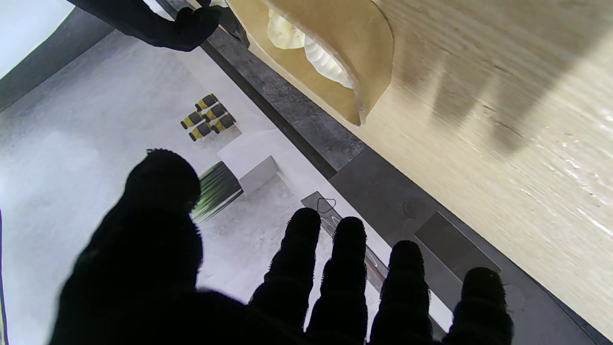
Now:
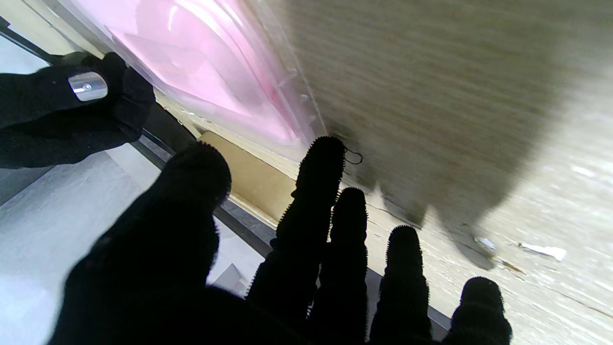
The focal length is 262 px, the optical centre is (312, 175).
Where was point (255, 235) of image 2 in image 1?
[300, 132]
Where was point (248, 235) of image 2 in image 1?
[292, 131]
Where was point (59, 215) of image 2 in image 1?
[108, 84]
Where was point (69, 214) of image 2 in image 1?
[117, 85]
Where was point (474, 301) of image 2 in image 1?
on the gripper
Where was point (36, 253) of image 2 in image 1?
[88, 118]
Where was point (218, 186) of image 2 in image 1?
on the gripper
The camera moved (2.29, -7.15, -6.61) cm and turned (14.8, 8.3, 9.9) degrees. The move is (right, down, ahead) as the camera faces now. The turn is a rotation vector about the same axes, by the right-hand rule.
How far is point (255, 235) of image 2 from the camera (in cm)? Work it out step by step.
In image 1: (300, 132)
Lens distortion: small
Corrected for the turn = (300, 132) rotated by (-14.8, -8.3, -9.9) degrees = (260, 206)
Shift in y = 206 − 235 = -29 px
Pixels from centre = 206 − 175 = 31 px
Depth = (focal length × move down − pixels from centre × move ahead) ÷ shift = (262 × (-7.15) − 31 × (-6.61)) ÷ (-29) = (-1873.3 − (-204.91)) ÷ (-29) = -1668.39 ÷ (-29) = 57.5 cm
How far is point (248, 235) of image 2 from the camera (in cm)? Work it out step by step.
In image 1: (292, 131)
Lens distortion: small
Corrected for the turn = (292, 131) rotated by (-14.8, -8.3, -9.9) degrees = (252, 206)
Shift in y = 206 − 235 = -29 px
Pixels from centre = 206 − 175 = 31 px
Depth = (focal length × move down − pixels from centre × move ahead) ÷ shift = (262 × (-7.15) − 31 × (-6.61)) ÷ (-29) = (-1873.3 − (-204.91)) ÷ (-29) = -1668.39 ÷ (-29) = 57.5 cm
